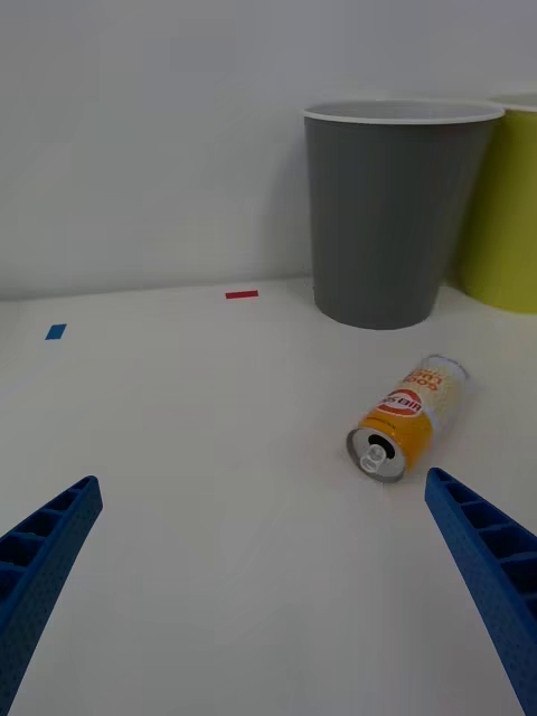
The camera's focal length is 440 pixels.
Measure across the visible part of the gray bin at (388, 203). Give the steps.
True size ≈ 27.8 cm
Opposite edges: (404, 101), (404, 326)
Size in the image = 326 - 101 = 225 px
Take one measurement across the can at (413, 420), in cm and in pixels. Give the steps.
True size ≈ 5.0 cm
Opposite edges: (388, 395), (432, 439)
Size in the image = √((432 - 388)² + (439 - 395)²) = 62 px
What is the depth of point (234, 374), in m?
0.469
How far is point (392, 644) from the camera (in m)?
0.245
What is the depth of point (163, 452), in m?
0.374
